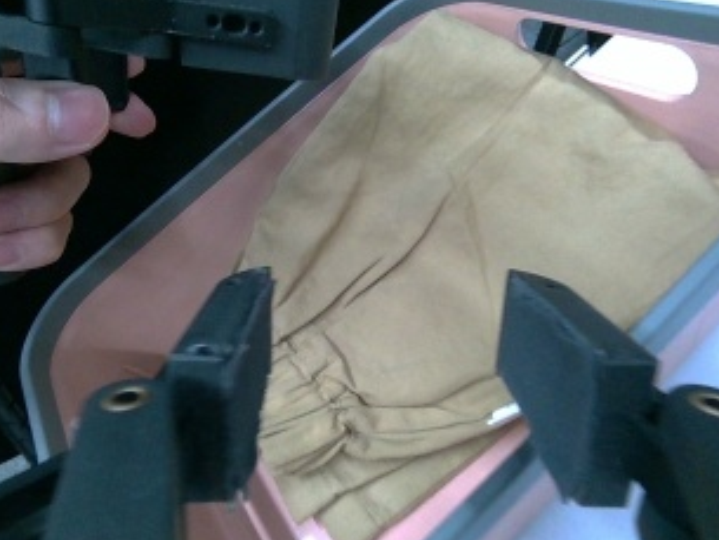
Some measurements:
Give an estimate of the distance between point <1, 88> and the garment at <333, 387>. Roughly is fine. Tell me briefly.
About 15 centimetres, straight-line.

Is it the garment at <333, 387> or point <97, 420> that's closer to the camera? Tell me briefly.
That would be point <97, 420>.

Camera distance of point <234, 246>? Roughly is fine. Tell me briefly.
Estimated at 26 centimetres.

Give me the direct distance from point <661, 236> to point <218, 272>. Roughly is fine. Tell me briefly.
That's roughly 20 centimetres.

